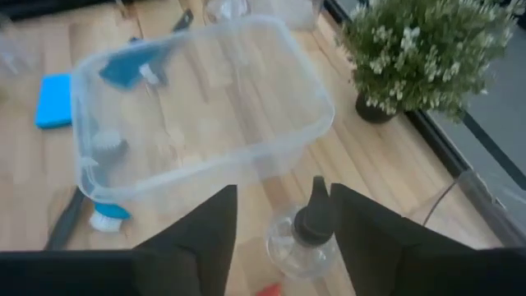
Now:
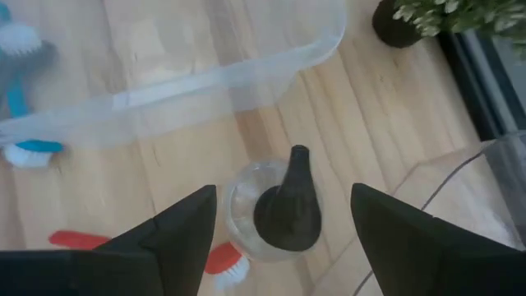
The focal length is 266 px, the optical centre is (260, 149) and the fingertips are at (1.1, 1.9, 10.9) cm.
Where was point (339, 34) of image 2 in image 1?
[332, 116]
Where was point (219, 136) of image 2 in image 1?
[250, 199]
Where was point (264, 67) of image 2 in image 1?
[279, 143]
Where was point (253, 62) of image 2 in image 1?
[271, 140]
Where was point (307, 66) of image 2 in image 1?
[312, 139]
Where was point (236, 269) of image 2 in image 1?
out of view
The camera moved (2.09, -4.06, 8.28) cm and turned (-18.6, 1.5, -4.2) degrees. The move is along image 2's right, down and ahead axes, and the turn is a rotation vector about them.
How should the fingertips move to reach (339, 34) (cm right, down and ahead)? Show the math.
Match in image 1: (332, 116)
Lens distortion: small
Corrected for the turn = (332, 116) rotated by (18.6, -1.5, 4.2) degrees = (337, 28)
Parallax in y = 28 - 34 = -6 px, too small to triangulate
Estimated depth ≈ 16.2 cm
Right of the camera = (x - centre x) * depth / focal length = (339 - 260) * 16.2 / 266 = 4.8 cm
Down from the camera = (y - centre y) * depth / focal length = (34 - 149) * 16.2 / 266 = -7.0 cm
From the fingertips = (right, down, depth) - fingertips = (4.8, -7.0, 16.2) - (1.1, 1.9, 10.9) = (3.7, -8.9, 5.3) cm
Between the fingers? no
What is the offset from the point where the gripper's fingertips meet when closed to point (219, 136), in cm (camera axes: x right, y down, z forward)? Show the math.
Match in image 1: (250, 199)
Lens distortion: small
Corrected for the turn = (250, 199) rotated by (18.6, -1.5, 4.2) degrees = (243, 111)
Parallax in y = 111 - 136 = -25 px
Pixels from centre = 111 - 149 = -38 px
Depth = (focal length * move down - pixels from centre * move ahead) / parallax = (266 * (-4.06) - (-38) * 8.28) / (-25) = (-1079.96 - (-314.64)) / (-25) = -765.32 / (-25) = 30.6 cm
Right of the camera = (x - centre x) * depth / focal length = (219 - 260) * 30.6 / 266 = -4.7 cm
Down from the camera = (y - centre y) * depth / focal length = (136 - 149) * 30.6 / 266 = -1.5 cm
From the fingertips = (right, down, depth) - fingertips = (-4.7, -1.5, 30.6) - (1.1, 1.9, 10.9) = (-5.8, -3.4, 19.7) cm
Between the fingers? no
